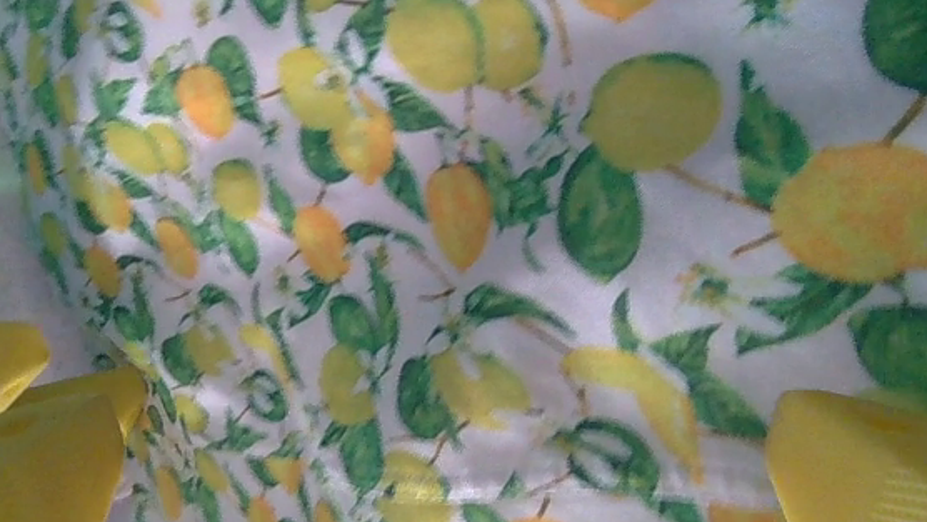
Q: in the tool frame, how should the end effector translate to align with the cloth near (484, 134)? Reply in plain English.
Needs 0.9 centimeters to the right and 2.0 centimeters up to point at the cloth.
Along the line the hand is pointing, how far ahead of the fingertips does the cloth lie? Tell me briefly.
6.2 centimeters ahead.
